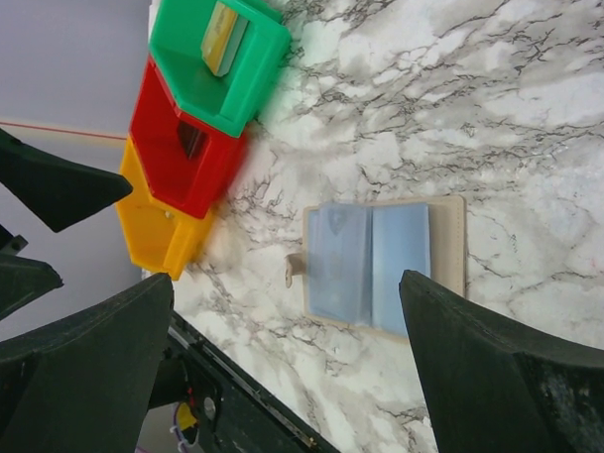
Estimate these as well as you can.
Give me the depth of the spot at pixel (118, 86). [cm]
approximately 70.8 cm
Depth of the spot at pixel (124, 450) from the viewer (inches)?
approximately 4.1 in
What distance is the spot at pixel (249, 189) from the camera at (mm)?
approximately 448 mm
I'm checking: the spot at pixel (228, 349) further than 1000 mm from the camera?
no
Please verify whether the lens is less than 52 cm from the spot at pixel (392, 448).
yes
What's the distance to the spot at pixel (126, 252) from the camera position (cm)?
approximately 77.6 cm
